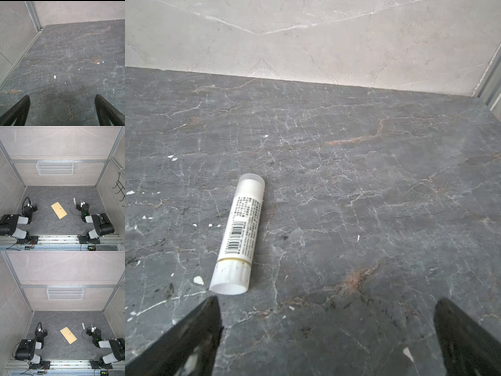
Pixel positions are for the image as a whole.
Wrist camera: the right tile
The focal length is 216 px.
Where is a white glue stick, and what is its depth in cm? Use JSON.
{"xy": [238, 234], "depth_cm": 17.0}
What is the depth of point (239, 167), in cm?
24.8
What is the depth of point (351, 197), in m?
0.233
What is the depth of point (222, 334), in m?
0.147
